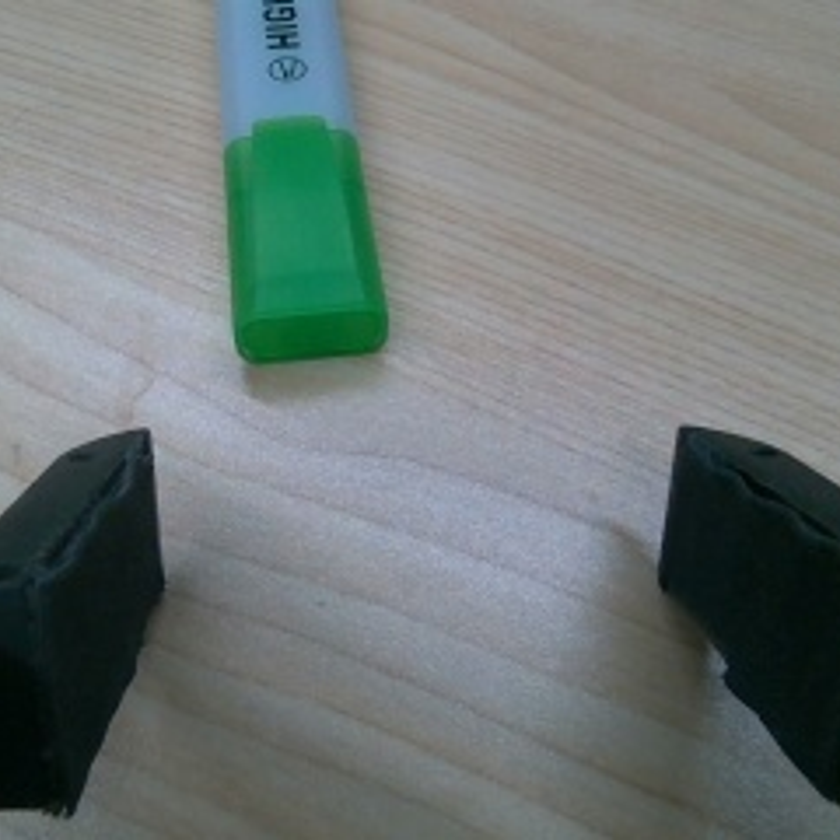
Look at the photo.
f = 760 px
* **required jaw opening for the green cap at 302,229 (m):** 0.023
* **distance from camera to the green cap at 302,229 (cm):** 12.2
